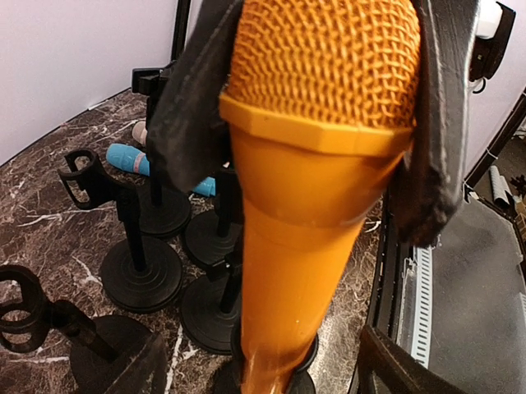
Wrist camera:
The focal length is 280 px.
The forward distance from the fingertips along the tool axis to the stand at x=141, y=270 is 199 millimetres.
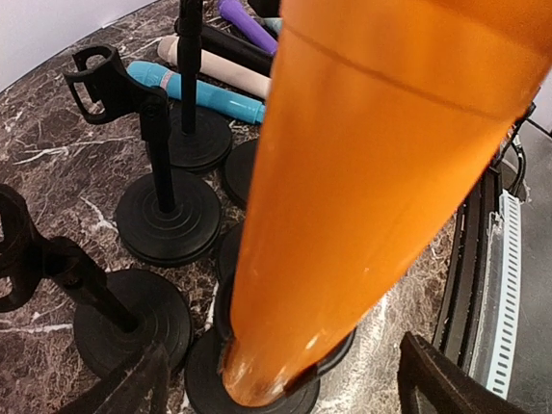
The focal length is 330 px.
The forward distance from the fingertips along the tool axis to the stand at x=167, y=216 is 211 millimetres.
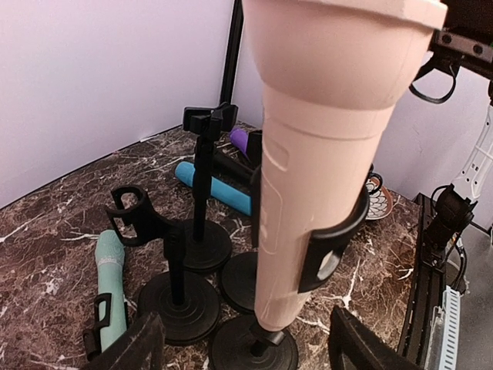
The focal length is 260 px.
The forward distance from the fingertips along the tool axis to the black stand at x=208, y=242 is 272 millimetres.
